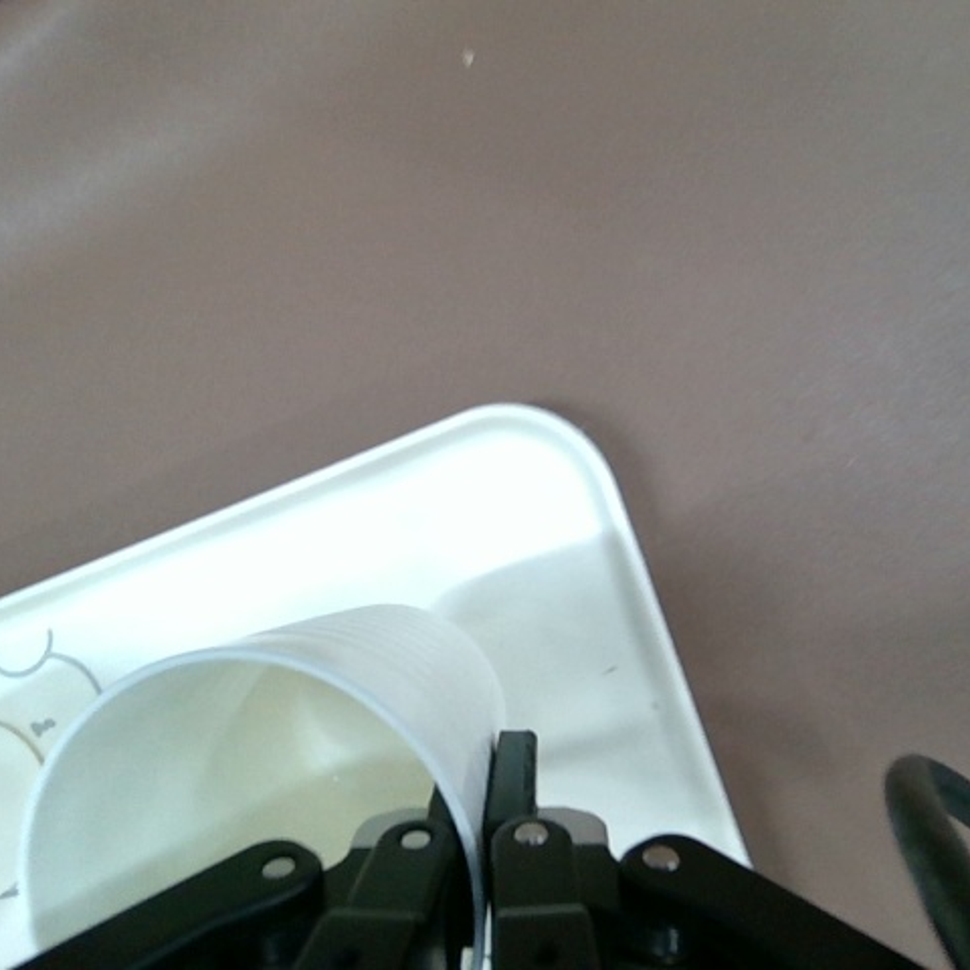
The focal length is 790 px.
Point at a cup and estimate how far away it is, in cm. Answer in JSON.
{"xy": [298, 732], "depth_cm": 19.3}
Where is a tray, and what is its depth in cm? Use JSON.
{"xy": [486, 520], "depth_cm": 22.6}
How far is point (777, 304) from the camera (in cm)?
21.5
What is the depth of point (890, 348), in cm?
20.9
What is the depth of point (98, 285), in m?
0.263
